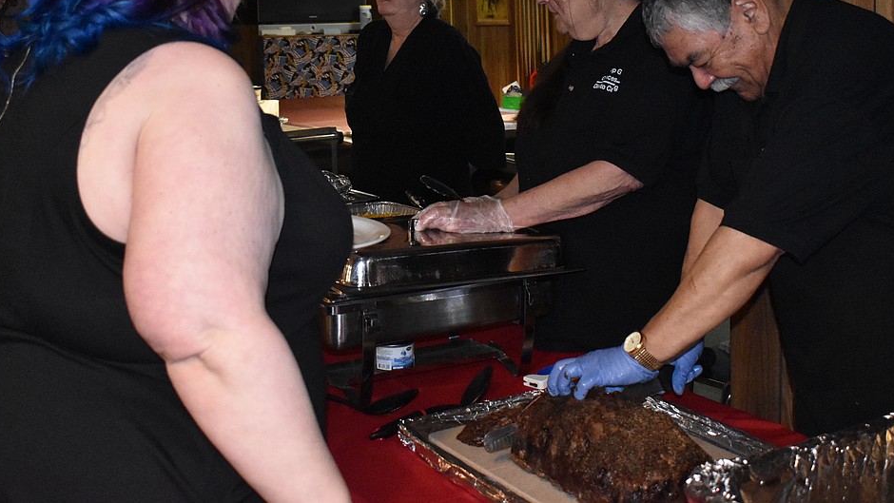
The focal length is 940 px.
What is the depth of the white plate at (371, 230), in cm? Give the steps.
Opposite edges: (353, 232), (390, 232)
Real size: about 7.0 cm
Apparent size = 390 - 353 = 37 px
Depth = focal length * real size / apparent size = 940 * 7.0 / 37 = 177.8 cm
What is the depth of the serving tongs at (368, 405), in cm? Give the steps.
Opposite edges: (327, 396), (417, 397)
Real size: about 14.8 cm
Apparent size = sqrt((417 - 327)^2 + (397 - 396)^2) = 90 px
Depth = focal length * real size / apparent size = 940 * 14.8 / 90 = 154.6 cm
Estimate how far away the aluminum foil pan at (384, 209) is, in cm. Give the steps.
Opposite edges: (349, 208), (420, 208)
Real size: about 16.6 cm
Apparent size = 420 - 349 = 71 px
Depth = focal length * real size / apparent size = 940 * 16.6 / 71 = 219.8 cm
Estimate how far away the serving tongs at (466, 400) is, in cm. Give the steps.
Opposite edges: (372, 440), (492, 371)
Real size: about 22.8 cm
Apparent size = sqrt((492 - 372)^2 + (440 - 371)^2) = 138 px
Depth = focal length * real size / apparent size = 940 * 22.8 / 138 = 155.3 cm
